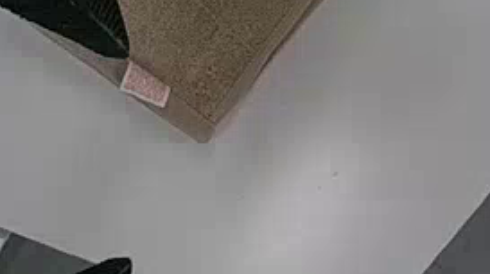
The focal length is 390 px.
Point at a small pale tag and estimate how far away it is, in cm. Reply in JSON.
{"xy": [144, 83], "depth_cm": 22.8}
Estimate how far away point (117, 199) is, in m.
0.282
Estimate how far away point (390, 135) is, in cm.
33.0
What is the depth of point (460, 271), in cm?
165.2
